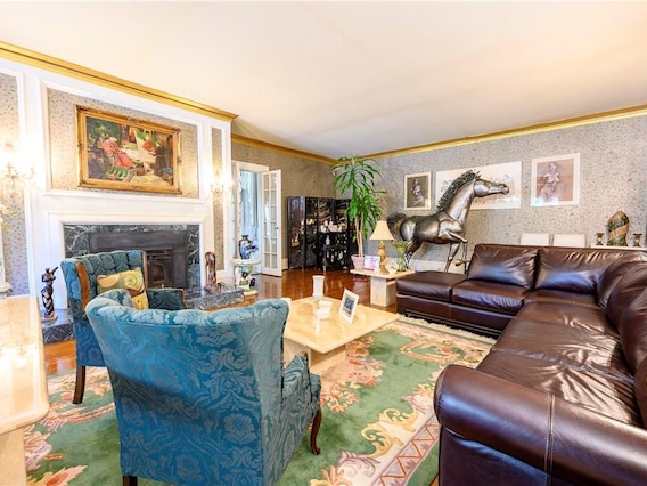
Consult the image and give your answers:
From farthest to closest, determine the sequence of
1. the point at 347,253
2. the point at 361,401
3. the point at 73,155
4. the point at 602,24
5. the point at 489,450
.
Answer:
the point at 347,253, the point at 73,155, the point at 602,24, the point at 361,401, the point at 489,450

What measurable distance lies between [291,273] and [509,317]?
4.42 metres

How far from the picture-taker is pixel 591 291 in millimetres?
2683

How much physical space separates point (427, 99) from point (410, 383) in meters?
3.44

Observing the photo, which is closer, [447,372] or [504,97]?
[447,372]

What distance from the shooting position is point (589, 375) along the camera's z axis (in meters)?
1.36

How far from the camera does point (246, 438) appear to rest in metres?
0.96

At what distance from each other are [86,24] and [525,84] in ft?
14.3

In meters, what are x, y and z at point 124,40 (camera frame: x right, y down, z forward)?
(-1.77, -1.80, 2.72)

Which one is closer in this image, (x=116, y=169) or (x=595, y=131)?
(x=116, y=169)

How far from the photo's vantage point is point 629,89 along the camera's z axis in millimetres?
3584

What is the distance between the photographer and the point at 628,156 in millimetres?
4262

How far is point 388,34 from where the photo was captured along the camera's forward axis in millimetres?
2579

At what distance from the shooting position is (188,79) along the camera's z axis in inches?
135

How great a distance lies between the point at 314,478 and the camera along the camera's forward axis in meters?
1.34

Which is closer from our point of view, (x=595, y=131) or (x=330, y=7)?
(x=330, y=7)

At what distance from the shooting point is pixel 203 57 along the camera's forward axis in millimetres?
2968

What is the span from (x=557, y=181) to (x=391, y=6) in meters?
4.23

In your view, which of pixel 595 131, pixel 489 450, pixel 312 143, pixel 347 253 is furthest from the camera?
pixel 347 253

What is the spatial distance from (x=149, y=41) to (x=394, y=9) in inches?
84.2

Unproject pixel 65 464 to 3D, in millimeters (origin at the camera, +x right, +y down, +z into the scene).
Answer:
(-1209, 1040, 1432)

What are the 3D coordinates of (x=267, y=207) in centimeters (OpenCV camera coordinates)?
(-121, -77, 653)

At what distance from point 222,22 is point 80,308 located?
2.34 meters
